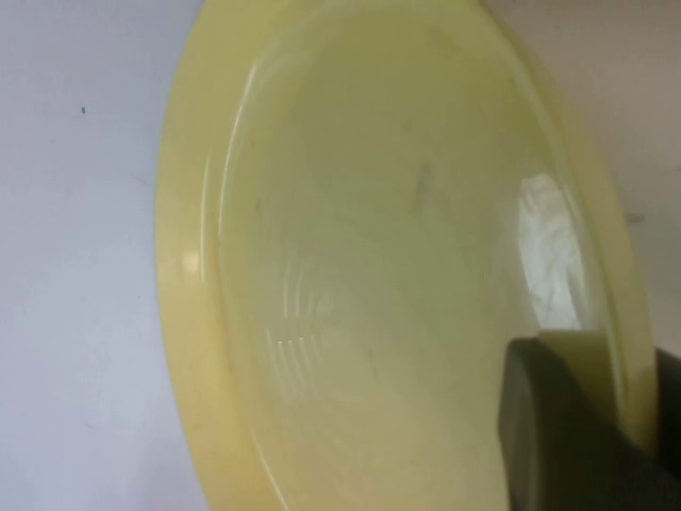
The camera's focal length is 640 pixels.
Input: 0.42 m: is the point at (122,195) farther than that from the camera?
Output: no
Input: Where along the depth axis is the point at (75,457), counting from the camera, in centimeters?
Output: 33.4 cm
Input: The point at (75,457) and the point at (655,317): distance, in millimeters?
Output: 290 mm
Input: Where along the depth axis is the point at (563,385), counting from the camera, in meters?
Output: 0.094 m
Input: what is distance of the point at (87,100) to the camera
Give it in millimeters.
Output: 299 mm
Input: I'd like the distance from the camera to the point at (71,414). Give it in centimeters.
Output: 33.4 cm
